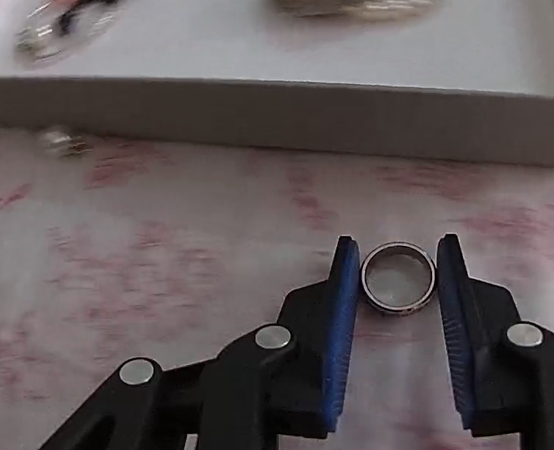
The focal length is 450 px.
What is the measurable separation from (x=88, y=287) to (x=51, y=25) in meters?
0.167

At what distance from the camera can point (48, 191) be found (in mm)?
167

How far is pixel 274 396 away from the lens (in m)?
0.073

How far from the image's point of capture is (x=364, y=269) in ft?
0.405

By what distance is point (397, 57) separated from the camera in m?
0.167

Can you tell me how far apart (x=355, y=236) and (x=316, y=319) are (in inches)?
2.08

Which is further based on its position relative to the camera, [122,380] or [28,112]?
[28,112]

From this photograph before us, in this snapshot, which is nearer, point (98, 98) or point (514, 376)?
point (514, 376)

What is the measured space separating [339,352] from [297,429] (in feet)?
0.058

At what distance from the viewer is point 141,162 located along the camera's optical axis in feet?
0.539

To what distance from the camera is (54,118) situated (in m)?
0.171

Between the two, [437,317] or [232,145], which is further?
[232,145]

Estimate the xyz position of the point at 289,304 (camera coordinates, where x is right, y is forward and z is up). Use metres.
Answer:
(0.002, 0.096, -0.017)

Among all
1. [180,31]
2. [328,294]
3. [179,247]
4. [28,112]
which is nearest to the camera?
[328,294]

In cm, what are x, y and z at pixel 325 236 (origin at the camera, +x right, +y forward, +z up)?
(1.4, 13.8, -0.3)

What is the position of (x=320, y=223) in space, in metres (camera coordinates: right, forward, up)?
(0.013, 0.140, 0.001)

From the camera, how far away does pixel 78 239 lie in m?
0.153

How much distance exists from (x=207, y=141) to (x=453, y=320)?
4.19 inches

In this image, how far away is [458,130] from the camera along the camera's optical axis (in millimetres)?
125

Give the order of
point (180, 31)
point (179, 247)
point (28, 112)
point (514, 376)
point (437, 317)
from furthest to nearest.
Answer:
point (180, 31)
point (28, 112)
point (179, 247)
point (437, 317)
point (514, 376)

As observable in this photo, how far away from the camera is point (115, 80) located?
5.45 inches

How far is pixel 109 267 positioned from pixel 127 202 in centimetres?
2.5

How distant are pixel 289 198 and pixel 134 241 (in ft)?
0.179
